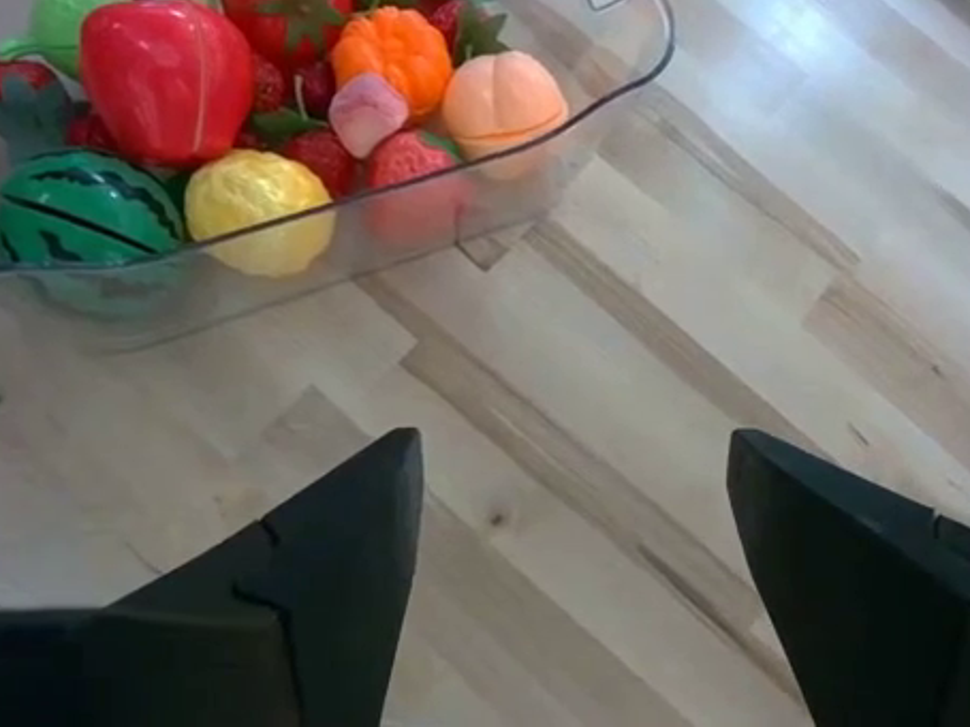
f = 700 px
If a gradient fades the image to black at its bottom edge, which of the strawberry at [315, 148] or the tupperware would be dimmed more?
The strawberry
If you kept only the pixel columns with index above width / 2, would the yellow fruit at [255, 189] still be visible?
No
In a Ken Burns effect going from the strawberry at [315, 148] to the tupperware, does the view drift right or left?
Right
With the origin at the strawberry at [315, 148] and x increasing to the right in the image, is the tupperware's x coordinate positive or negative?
Positive
